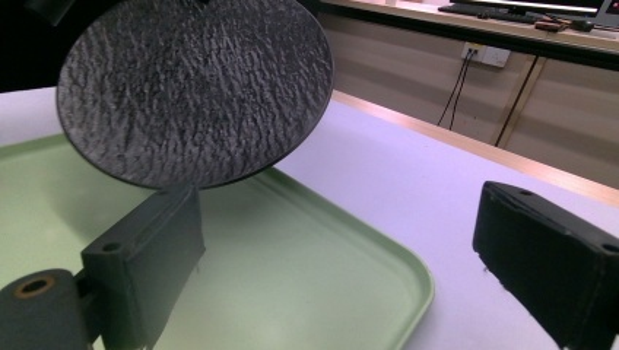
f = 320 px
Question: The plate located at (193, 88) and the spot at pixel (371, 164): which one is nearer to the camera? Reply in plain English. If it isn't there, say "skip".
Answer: Looks like the plate located at (193, 88).

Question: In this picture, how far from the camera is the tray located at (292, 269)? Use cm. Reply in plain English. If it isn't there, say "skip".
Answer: Looks like 22.8 cm.

